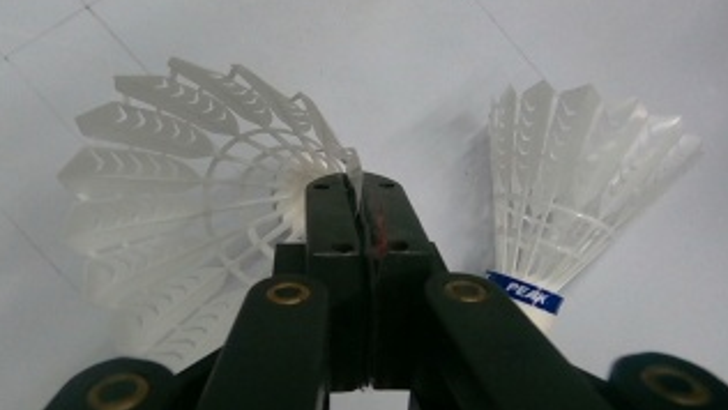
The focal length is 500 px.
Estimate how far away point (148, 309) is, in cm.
14.7
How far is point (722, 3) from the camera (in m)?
0.232
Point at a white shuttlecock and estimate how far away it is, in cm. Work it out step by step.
Pixel: (208, 160)
Edge pixels: (92, 295), (273, 89)
Apparent size = √((273 - 92)² + (295 - 89)²) = 274 px
Real size ≈ 8.5 cm
Distance = focal length · real size / apparent size = 500 · 8.5 / 274 = 15.5 cm
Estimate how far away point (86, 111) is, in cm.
14.7
